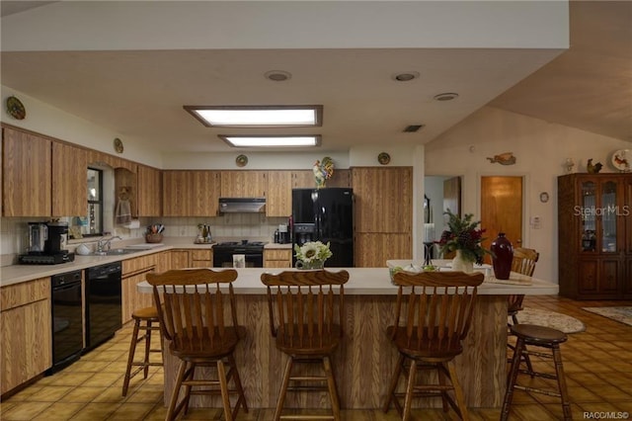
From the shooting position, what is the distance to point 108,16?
7.38 ft

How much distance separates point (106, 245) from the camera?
4.42 meters

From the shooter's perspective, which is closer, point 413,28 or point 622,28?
point 413,28

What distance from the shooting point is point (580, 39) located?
3.29 m

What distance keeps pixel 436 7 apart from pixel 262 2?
3.57ft

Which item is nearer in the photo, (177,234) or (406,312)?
(406,312)

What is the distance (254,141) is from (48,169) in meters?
2.30

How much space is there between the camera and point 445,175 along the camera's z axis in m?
5.95

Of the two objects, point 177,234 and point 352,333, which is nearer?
point 352,333

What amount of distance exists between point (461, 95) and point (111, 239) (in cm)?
435

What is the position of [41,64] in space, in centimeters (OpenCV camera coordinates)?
(-189, -101, 248)

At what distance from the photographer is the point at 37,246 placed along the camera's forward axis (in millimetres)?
3287

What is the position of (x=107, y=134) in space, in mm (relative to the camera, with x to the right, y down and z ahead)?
(-2531, -915, 4348)

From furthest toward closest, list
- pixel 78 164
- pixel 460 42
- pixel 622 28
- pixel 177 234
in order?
pixel 177 234 > pixel 78 164 > pixel 622 28 > pixel 460 42

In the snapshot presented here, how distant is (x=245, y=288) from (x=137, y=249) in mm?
3196

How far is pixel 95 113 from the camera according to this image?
365 centimetres

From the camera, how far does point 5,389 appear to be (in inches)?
99.7

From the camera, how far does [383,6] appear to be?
2232 mm

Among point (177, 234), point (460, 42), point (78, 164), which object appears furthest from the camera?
point (177, 234)

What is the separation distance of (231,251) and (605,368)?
452 cm

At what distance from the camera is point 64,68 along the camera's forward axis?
2.54 metres

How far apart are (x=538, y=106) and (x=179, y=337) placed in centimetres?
571

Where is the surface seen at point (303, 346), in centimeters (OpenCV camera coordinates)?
(-7, 76, 202)
